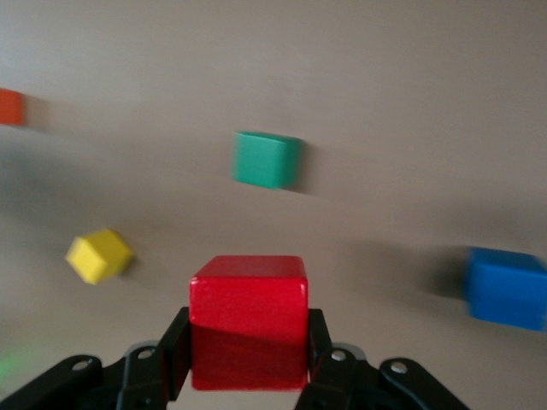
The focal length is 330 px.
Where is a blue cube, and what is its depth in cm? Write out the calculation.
Location: (506, 286)
Endpoints: (502, 323), (512, 252)
Span in the image = √((512 − 502)² + (323 − 252)²) = 72 px
Actual span ≈ 6.2 cm
Depth = focal length × actual span / span in the image = 330 × 6.2 / 72 = 28.4 cm
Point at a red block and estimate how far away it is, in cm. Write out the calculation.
Location: (249, 316)
Endpoints: (190, 323), (308, 323)
Span in the image = 308 − 190 = 118 px
Actual span ≈ 4.9 cm
Depth = focal length × actual span / span in the image = 330 × 4.9 / 118 = 13.7 cm
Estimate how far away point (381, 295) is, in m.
0.346
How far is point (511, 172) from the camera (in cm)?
28.4
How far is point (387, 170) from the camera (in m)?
0.322
